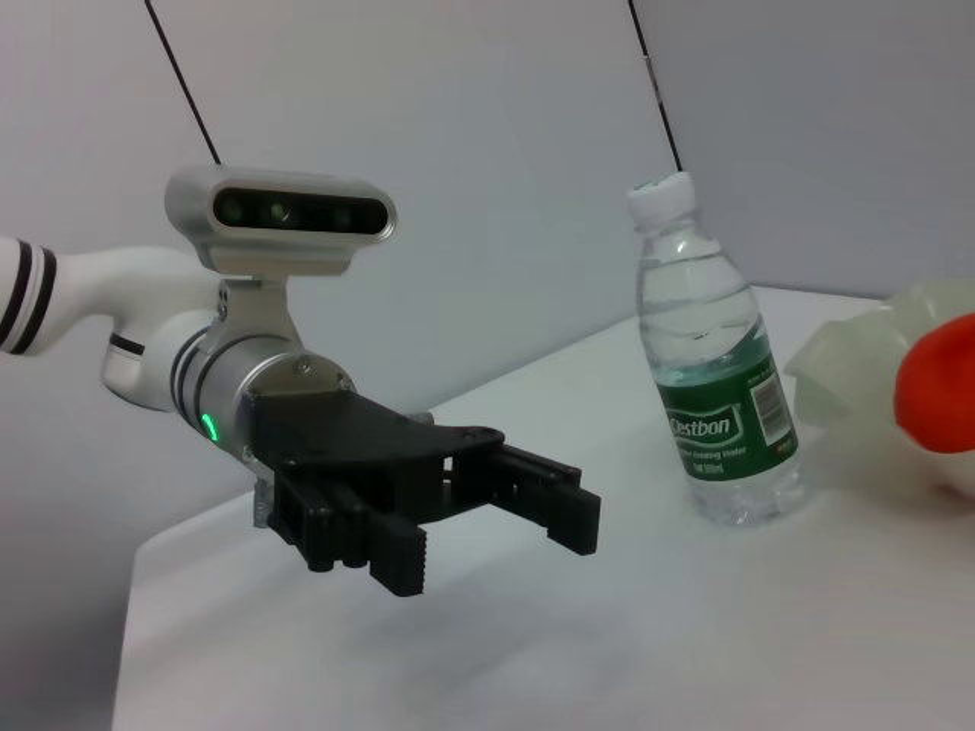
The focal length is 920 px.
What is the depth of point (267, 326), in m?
0.431
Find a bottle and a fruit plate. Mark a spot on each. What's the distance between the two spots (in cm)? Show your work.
Bottle: at (703, 328), depth ≈ 44.5 cm
Fruit plate: at (844, 372), depth ≈ 51.4 cm
Offset in the image plane ≈ 9.6 cm
Depth offset = 51.4 − 44.5 = 6.9 cm
Distance = √(offset in the image plane² + depth offset²) = √(9.6² + 6.9²) = 11.8 cm
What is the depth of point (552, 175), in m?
0.890
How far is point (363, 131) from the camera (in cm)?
82.4
